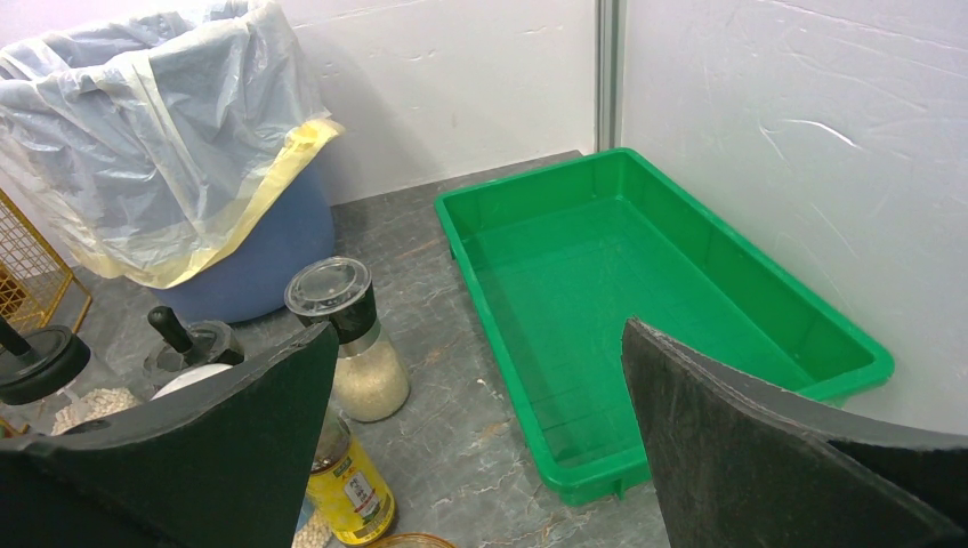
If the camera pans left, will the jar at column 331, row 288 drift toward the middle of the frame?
Yes
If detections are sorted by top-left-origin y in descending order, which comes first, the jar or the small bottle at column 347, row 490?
The small bottle
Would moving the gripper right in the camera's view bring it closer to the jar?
No
